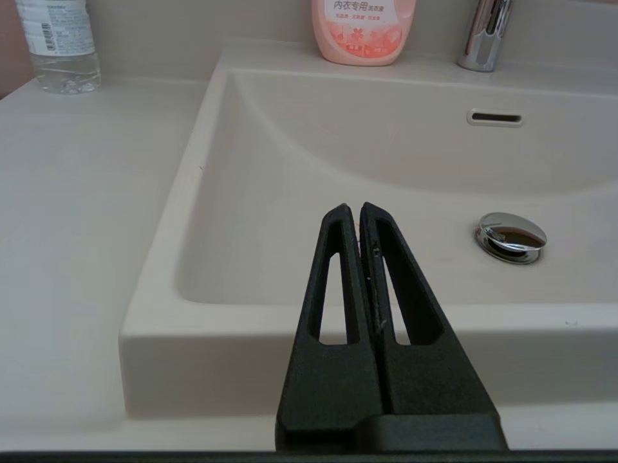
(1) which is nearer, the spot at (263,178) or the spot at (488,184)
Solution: spot at (263,178)
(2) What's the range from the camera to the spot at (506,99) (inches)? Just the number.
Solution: 17.6
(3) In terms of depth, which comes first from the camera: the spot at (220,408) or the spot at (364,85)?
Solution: spot at (220,408)
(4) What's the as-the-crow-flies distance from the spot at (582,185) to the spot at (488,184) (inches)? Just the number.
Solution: 4.5
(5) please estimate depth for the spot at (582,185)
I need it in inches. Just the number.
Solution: 19.0
